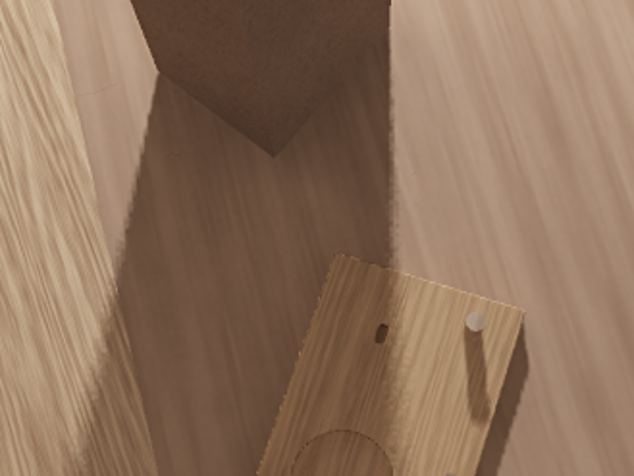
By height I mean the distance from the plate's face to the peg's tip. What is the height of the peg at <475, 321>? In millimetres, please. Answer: 15
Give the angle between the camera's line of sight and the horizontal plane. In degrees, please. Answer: 70
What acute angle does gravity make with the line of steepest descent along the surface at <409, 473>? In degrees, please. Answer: 90
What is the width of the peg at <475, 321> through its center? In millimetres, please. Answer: 8
